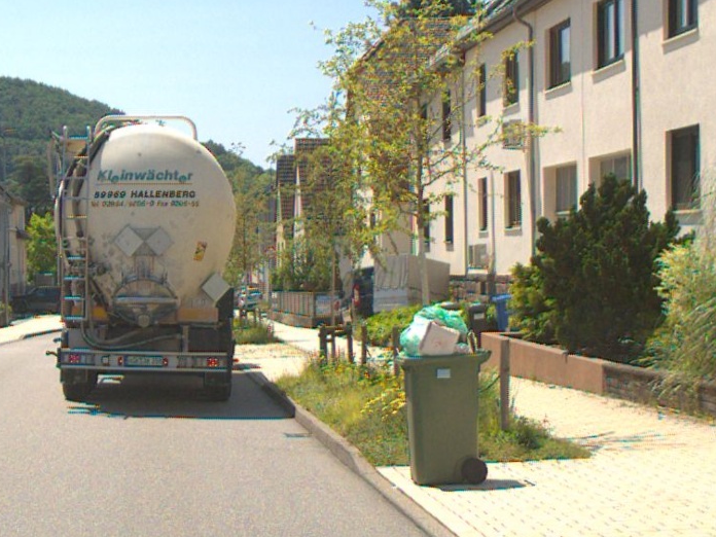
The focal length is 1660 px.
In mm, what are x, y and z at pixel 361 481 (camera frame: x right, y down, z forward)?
(29, 1723, 14199)

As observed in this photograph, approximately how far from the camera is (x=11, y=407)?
74.0ft

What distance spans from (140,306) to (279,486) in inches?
333

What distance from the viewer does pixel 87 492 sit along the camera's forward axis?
42.6 ft

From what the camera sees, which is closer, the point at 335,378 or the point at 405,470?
the point at 405,470

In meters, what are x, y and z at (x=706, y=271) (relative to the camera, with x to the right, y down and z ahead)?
(3.79, 0.04, 19.03)

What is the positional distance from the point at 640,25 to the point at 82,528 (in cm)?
2162

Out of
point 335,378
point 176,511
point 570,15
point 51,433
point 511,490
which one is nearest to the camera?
point 176,511

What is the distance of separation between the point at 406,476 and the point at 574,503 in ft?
7.81

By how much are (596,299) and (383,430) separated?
8677 mm

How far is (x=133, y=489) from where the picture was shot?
13.3 metres

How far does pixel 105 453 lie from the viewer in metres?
16.3

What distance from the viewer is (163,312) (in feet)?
73.2

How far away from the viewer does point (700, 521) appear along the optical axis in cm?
1106

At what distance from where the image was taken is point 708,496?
12.3 metres

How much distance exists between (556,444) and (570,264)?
29.4 ft

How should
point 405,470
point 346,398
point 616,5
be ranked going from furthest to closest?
point 616,5, point 346,398, point 405,470

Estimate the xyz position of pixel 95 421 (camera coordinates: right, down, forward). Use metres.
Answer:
(-3.22, 1.79, 20.21)

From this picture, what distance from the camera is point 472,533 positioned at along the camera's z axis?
10.9 m

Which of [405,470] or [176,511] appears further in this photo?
[405,470]

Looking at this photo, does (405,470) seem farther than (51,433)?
No

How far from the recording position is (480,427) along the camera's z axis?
13.7 m

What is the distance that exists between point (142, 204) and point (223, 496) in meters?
9.58
